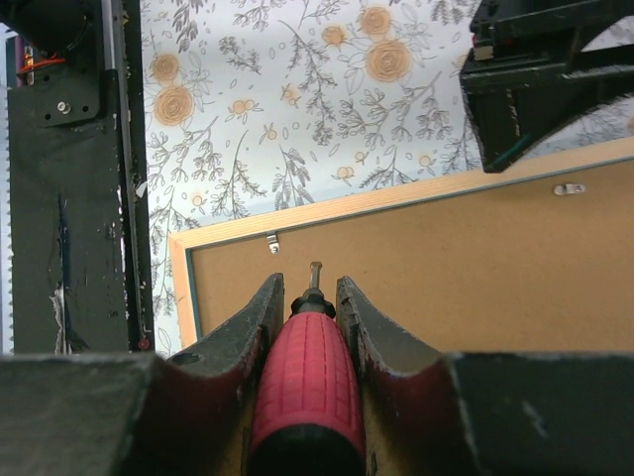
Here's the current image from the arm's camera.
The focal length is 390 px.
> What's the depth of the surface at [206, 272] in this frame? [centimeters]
33
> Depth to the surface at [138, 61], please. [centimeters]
38
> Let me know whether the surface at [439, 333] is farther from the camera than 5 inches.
Yes
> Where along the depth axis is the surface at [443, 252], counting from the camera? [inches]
12
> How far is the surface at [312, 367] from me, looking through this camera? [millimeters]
90
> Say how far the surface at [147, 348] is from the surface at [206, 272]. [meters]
0.09
